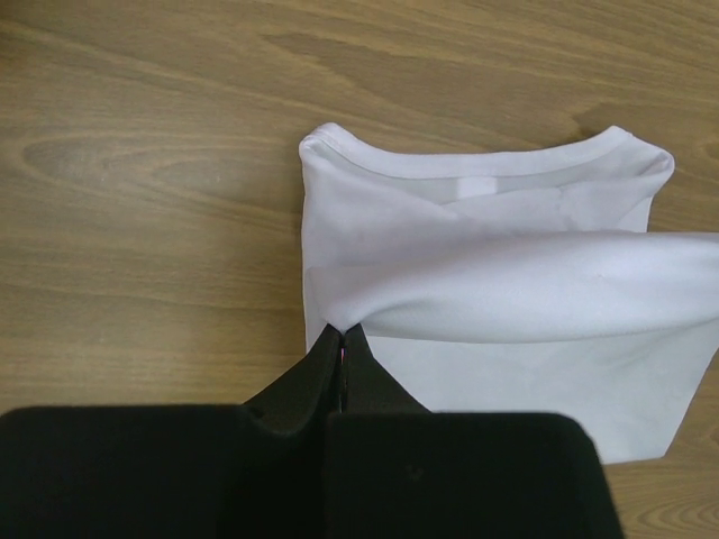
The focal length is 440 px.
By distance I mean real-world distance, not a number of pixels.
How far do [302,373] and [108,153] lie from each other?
0.18 m

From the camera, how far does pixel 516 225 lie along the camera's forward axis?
260 millimetres

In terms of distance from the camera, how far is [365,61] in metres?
0.24

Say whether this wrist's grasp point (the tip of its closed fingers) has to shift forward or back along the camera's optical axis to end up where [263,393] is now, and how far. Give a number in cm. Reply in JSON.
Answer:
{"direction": "back", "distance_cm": 6.3}

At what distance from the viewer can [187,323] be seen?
0.772 ft

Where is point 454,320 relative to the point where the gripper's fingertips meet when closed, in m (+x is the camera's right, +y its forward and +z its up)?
(0.038, 0.002, 0.003)

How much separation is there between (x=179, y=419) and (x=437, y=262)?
124mm

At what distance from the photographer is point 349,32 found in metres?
0.23

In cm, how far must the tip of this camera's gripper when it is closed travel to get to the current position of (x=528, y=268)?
6.9

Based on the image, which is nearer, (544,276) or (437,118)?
(544,276)

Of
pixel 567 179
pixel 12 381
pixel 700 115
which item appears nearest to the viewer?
pixel 12 381

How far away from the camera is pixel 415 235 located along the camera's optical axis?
0.24 meters

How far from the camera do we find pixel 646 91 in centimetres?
28.0

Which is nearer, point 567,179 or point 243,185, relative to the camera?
point 243,185

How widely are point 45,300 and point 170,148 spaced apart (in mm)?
98

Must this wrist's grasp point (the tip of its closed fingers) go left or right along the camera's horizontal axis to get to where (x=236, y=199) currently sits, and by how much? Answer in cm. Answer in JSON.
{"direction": "left", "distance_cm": 6.0}

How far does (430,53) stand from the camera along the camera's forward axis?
0.799 feet

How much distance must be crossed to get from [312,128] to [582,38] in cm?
17.5

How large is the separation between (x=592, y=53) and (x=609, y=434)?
0.26 meters

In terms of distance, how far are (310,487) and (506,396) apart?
253 mm

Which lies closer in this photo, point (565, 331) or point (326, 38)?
point (565, 331)

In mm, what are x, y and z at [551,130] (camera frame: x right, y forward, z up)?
(116, 269, 89)

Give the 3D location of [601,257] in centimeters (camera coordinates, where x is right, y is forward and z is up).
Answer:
(9.0, 16.5, 0.6)

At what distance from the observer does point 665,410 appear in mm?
316

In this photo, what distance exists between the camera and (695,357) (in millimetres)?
322

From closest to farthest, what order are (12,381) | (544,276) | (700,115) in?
(544,276), (12,381), (700,115)

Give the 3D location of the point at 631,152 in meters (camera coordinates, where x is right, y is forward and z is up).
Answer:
(0.169, 0.273, 0.077)
